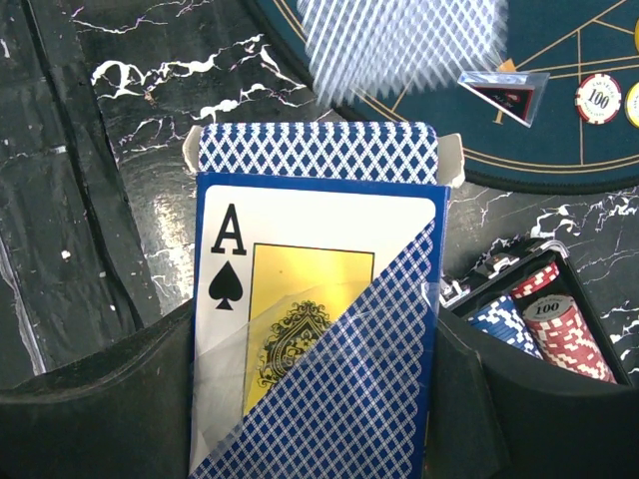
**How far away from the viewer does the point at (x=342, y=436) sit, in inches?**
4.3 inches from the camera.

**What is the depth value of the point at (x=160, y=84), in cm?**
Somewhere near 31.8 centimetres.

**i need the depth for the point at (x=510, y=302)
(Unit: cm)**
It's about 32.4 centimetres away.

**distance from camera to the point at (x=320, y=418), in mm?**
Depth: 109 millimetres.

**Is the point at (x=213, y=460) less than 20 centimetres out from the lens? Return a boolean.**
True

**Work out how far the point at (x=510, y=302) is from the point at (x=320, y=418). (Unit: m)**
0.259 metres

